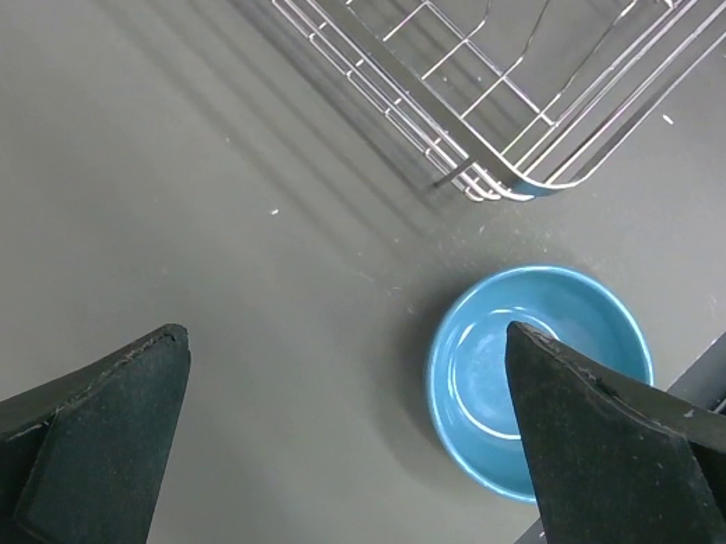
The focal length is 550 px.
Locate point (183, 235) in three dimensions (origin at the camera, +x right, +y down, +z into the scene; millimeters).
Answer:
(-99, -20, 295)

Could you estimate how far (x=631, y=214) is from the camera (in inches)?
13.11

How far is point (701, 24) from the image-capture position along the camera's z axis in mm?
353

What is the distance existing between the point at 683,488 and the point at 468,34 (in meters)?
0.312

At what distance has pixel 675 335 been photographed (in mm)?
329

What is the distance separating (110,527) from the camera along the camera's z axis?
100 mm

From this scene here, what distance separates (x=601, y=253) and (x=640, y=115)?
0.091m

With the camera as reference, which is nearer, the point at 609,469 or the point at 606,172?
the point at 609,469

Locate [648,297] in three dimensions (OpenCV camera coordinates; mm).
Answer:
(169, 15, 329)

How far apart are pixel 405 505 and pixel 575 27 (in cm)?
30.3

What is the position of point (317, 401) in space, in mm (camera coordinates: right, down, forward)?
(-25, 70, 296)

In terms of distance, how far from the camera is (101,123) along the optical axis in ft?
0.969

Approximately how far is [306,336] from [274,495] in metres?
0.086

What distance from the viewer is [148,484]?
0.389 feet

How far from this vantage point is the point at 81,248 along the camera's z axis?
0.941 ft

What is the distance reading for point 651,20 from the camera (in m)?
0.349

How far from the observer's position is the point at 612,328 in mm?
289

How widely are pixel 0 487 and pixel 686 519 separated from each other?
0.088 meters

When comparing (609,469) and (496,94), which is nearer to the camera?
(609,469)

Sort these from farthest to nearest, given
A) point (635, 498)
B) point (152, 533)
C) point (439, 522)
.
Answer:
1. point (439, 522)
2. point (152, 533)
3. point (635, 498)

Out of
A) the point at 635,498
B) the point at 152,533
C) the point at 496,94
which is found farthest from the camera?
the point at 496,94

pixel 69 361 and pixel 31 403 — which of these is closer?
pixel 31 403

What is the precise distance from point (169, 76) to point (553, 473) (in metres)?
0.285
